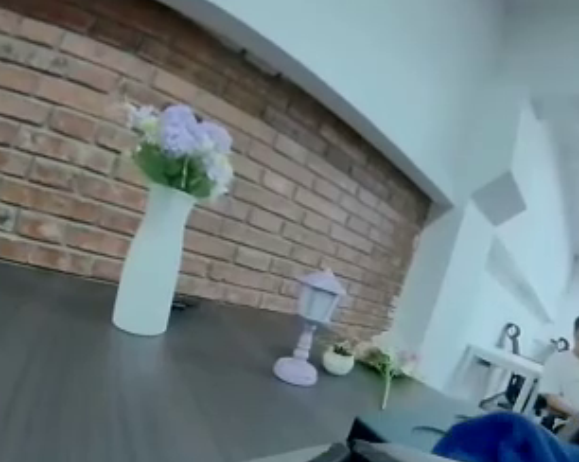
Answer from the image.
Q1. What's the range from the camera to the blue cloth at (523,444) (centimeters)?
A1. 9.5 cm

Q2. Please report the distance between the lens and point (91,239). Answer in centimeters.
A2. 64.0 cm

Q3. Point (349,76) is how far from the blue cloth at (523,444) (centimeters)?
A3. 92.1 cm

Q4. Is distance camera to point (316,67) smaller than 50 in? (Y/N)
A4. Y

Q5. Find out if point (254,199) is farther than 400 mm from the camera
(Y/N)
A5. Y

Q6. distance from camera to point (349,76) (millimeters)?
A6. 818 mm

